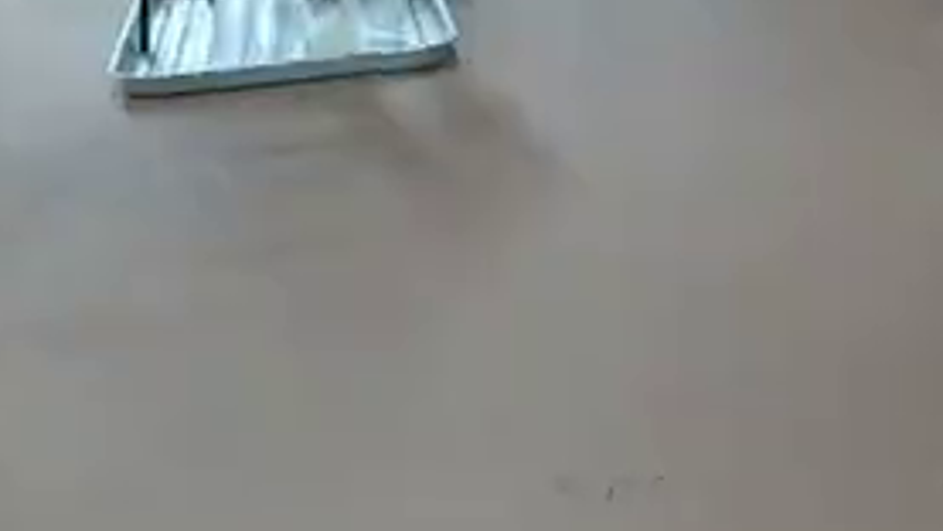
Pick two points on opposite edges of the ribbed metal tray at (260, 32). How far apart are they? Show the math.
Real span ≈ 20.1 cm
Edges: (117, 41), (446, 9)
Span in the image = √((446 - 117)² + (41 - 9)²) = 331 px
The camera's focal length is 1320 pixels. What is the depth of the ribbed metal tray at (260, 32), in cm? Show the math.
Distance from the camera = focal length · real span / span in the image = 1320 · 20.1 / 331 = 80.2 cm
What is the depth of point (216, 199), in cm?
59.5
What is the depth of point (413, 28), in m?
0.782
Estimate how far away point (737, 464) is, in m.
0.383
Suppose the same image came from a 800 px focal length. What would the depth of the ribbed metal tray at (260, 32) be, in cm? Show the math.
Distance from the camera = focal length · real span / span in the image = 800 · 20.1 / 331 = 48.6 cm
